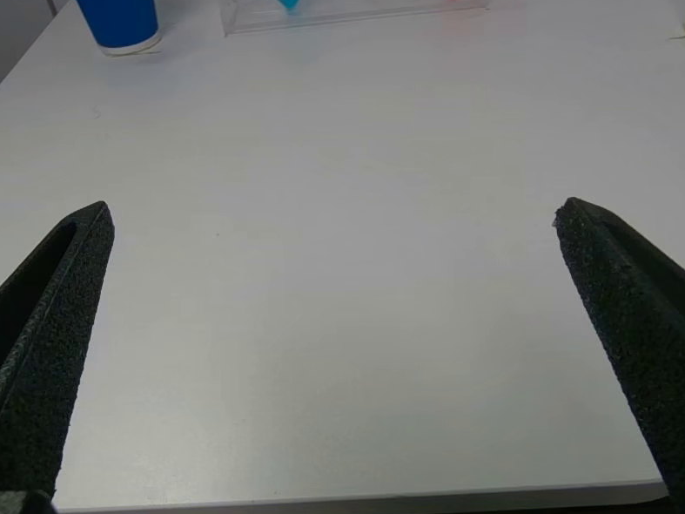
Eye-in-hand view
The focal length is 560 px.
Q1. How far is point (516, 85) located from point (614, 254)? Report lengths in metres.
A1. 0.327 metres

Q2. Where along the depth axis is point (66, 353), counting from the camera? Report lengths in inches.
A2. 3.6 inches

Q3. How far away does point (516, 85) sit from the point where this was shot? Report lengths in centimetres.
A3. 39.8 centimetres

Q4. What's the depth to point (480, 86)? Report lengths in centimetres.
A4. 39.9 centimetres

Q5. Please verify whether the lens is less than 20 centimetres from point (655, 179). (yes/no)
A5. No

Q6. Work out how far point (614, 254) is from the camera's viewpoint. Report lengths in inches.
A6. 4.0 inches

